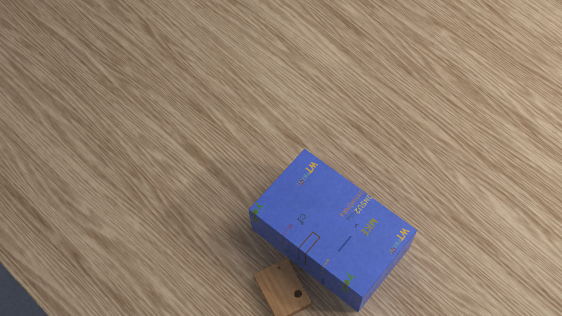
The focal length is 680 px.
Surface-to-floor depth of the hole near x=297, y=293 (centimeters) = 1.6
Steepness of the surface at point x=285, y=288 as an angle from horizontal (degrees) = 0
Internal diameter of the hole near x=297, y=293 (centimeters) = 1.2
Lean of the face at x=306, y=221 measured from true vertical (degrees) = 90
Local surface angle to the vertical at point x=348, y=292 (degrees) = 1
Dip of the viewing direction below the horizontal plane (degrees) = 63
